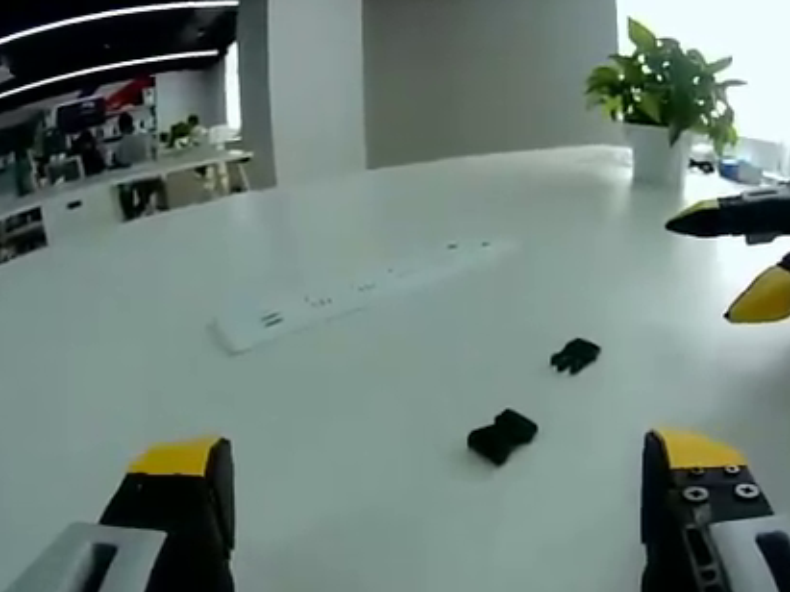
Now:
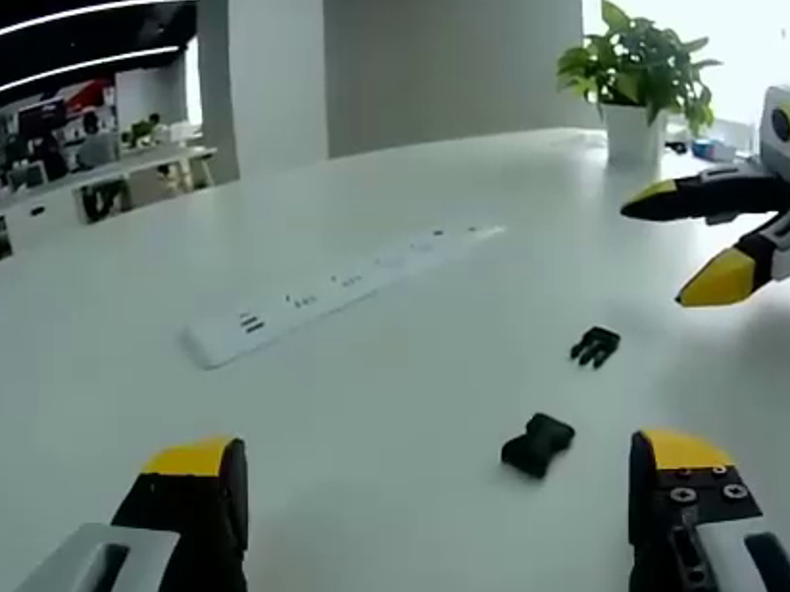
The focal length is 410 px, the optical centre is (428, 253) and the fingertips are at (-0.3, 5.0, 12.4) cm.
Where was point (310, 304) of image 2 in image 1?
[326, 305]
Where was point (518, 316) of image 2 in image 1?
[516, 324]
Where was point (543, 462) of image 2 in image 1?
[507, 451]
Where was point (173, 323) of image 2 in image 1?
[200, 318]
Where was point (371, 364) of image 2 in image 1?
[375, 359]
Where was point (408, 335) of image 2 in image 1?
[413, 336]
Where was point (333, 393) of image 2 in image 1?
[338, 381]
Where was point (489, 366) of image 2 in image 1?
[480, 367]
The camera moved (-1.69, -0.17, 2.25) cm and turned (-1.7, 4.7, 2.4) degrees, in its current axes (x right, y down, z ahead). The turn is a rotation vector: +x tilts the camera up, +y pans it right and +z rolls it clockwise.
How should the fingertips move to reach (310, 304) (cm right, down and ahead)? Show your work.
Match in image 1: (326, 305)
Lens distortion: too large to triangulate
Depth ≈ 27.9 cm
Right of the camera ≈ -8.3 cm
Down from the camera ≈ 3.6 cm
From the fingertips = (right, down, depth) - fingertips = (-8.3, 3.6, 27.9) - (-0.3, 5.0, 12.4) = (-8.0, -1.4, 15.5) cm
Between the fingers? no
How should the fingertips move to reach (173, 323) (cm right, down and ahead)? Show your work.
Match in image 1: (200, 318)
Lens distortion: too large to triangulate
Depth ≈ 25.3 cm
Right of the camera ≈ -18.5 cm
Down from the camera ≈ 5.1 cm
From the fingertips = (right, down, depth) - fingertips = (-18.5, 5.1, 25.3) - (-0.3, 5.0, 12.4) = (-18.2, 0.1, 12.9) cm
Between the fingers? no
